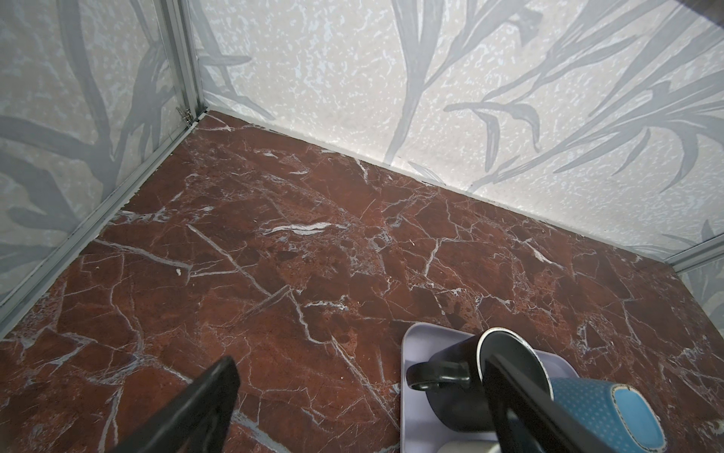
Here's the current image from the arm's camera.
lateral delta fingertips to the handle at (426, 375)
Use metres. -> 0.063 m to the right.
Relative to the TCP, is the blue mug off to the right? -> Yes.
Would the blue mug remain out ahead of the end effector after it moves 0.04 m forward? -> Yes.
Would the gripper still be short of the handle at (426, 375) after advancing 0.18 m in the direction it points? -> No.
